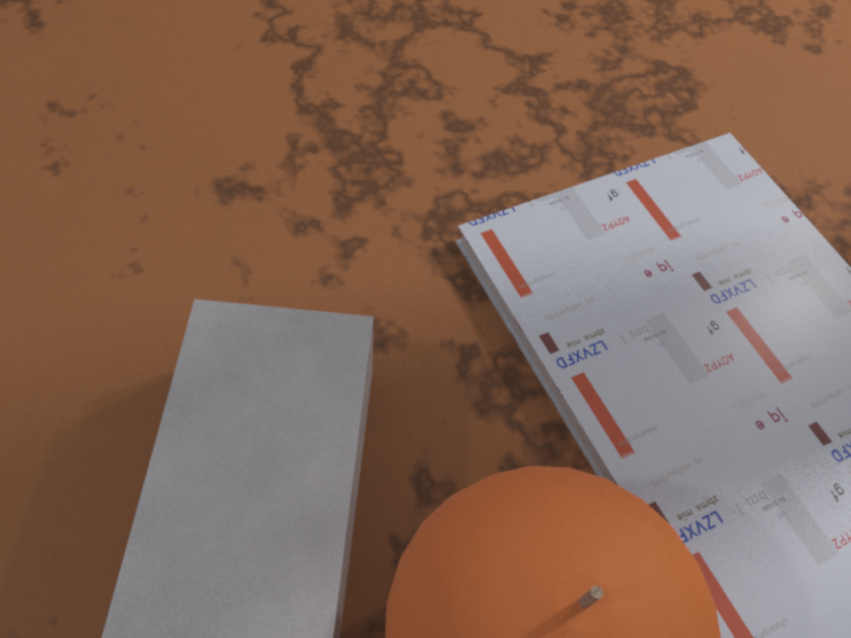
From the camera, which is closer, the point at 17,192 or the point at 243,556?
the point at 243,556

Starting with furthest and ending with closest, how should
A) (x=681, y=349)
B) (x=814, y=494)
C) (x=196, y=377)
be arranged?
(x=681, y=349)
(x=814, y=494)
(x=196, y=377)

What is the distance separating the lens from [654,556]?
17.3 cm

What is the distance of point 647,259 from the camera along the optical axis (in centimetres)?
29.5

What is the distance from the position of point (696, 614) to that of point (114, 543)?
0.559 feet

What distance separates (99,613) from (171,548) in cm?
4.8

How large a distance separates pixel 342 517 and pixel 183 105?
21.3cm

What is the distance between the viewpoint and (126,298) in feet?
0.927

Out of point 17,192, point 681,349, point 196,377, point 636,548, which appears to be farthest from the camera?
point 17,192

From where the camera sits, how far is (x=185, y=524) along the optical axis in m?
0.204

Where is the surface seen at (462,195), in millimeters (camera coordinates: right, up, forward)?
(15, 52, 319)

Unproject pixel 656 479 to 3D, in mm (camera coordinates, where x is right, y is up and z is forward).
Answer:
(75, -52, 249)

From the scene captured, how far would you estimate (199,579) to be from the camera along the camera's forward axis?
0.197 meters

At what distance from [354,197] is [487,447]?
0.120 m

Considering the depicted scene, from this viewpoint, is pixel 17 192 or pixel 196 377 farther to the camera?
pixel 17 192

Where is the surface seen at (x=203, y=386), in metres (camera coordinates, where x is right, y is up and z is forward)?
(-0.066, -0.020, 0.225)

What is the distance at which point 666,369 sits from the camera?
270 millimetres

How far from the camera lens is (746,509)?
0.805 ft

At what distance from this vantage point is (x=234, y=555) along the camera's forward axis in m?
0.200

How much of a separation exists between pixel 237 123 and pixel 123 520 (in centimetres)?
17.5

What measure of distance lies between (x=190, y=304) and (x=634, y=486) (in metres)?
0.170

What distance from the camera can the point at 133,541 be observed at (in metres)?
0.200

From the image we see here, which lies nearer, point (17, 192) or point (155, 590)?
point (155, 590)
